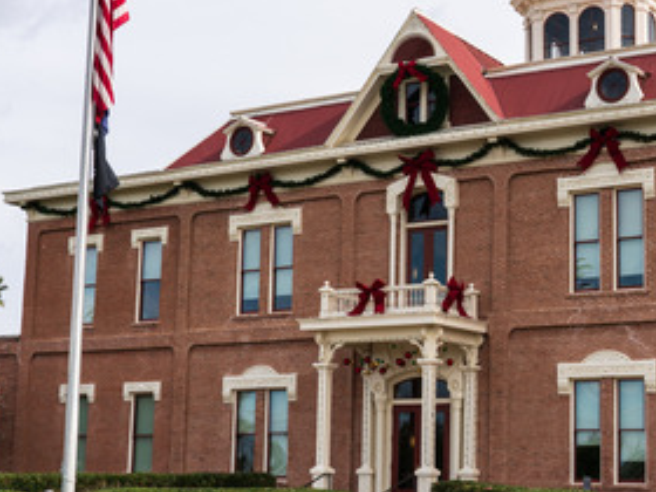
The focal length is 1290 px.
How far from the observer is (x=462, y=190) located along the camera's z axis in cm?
2990

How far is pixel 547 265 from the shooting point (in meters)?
28.3

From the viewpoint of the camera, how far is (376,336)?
28223 mm

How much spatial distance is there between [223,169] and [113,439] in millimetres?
7746

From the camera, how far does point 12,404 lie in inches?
1459

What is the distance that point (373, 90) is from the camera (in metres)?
31.4

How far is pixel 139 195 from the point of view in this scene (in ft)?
115

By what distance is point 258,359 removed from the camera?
32.2m

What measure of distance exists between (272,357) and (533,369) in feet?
23.1

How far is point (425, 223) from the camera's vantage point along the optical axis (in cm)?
3038

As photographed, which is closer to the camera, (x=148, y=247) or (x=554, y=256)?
(x=554, y=256)

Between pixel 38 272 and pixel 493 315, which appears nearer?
pixel 493 315

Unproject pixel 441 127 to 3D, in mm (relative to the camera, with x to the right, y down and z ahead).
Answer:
(2693, -2787, 30326)

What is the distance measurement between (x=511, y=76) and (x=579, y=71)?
1862 mm

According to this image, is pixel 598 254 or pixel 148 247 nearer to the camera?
pixel 598 254

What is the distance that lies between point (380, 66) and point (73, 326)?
69.0ft

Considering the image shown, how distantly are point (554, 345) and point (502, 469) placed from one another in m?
2.96

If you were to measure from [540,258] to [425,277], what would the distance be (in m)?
2.88

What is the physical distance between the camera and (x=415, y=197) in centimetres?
3060

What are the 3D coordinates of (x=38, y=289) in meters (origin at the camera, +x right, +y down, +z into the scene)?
(-8.14, 1.24, 37.19)

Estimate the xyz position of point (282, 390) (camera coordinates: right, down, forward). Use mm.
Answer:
(-1102, 3544, 31722)
